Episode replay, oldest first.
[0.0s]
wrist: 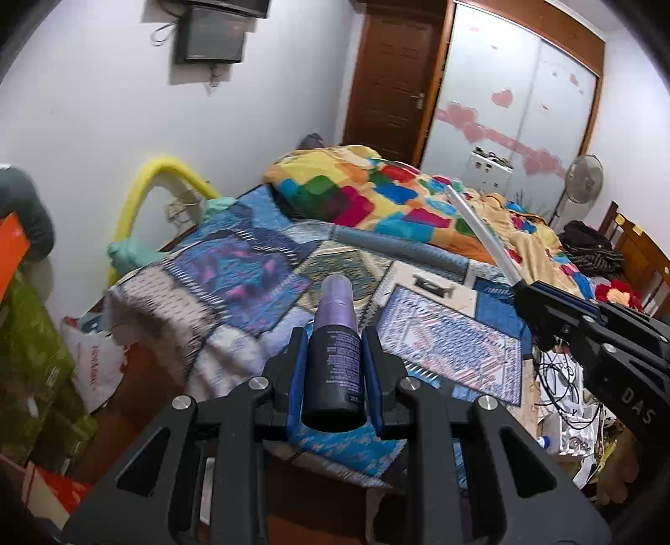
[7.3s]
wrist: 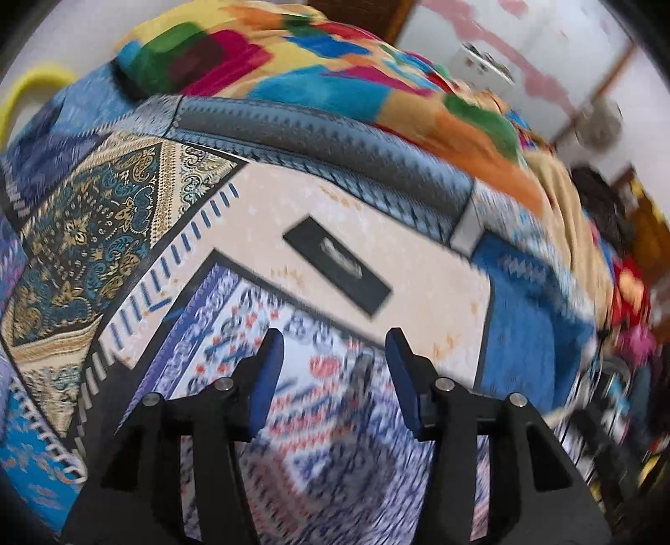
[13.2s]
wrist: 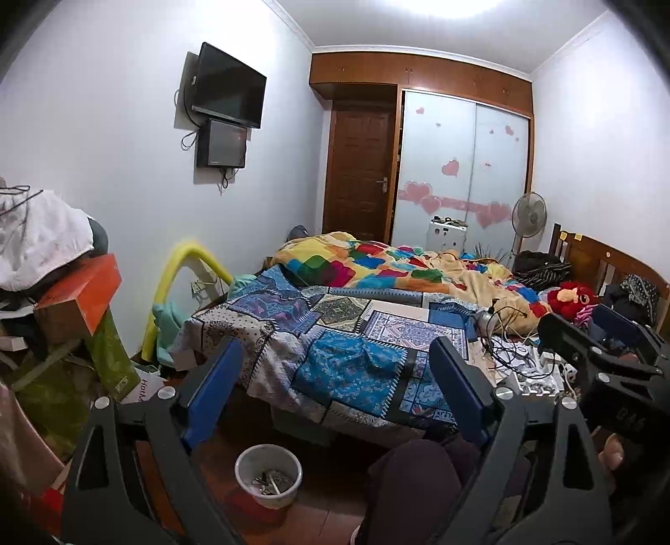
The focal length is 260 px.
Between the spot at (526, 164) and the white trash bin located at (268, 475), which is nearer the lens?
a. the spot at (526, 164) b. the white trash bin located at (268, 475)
b.
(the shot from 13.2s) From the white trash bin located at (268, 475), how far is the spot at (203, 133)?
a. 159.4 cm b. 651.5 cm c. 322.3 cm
a.
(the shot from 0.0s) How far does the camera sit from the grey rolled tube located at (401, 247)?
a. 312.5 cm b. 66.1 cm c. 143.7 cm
b.
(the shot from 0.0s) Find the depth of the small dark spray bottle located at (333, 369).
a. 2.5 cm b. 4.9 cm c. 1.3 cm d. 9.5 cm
d.
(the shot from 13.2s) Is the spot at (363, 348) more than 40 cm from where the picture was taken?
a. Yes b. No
a.
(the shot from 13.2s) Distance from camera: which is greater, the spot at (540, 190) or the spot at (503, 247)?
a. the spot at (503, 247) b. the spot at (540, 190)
a.
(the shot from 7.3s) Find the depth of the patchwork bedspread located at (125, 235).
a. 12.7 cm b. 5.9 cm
a.
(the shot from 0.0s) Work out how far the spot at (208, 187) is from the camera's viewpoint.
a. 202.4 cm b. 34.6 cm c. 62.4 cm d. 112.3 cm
d.
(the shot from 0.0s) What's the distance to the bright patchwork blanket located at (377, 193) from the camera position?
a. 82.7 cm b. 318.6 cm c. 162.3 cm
a.
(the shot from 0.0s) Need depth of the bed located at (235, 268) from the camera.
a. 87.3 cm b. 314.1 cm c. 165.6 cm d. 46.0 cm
d.
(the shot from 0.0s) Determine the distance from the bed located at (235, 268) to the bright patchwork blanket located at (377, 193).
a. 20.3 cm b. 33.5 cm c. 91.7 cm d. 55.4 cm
d.
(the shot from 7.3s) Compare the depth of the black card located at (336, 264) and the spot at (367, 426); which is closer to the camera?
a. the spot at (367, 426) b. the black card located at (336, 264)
a.
